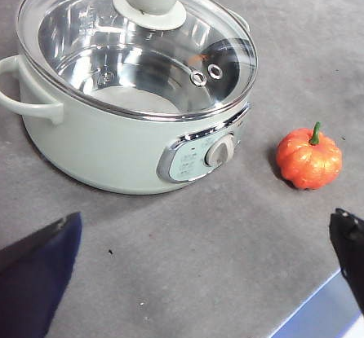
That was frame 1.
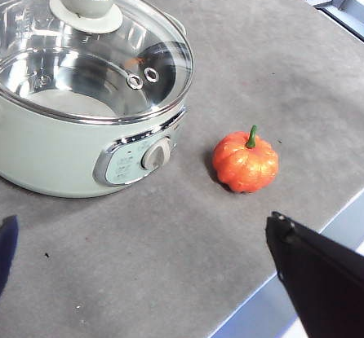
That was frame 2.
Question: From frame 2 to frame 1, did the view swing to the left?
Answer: yes

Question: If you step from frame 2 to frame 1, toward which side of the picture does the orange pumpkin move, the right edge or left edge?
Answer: right edge

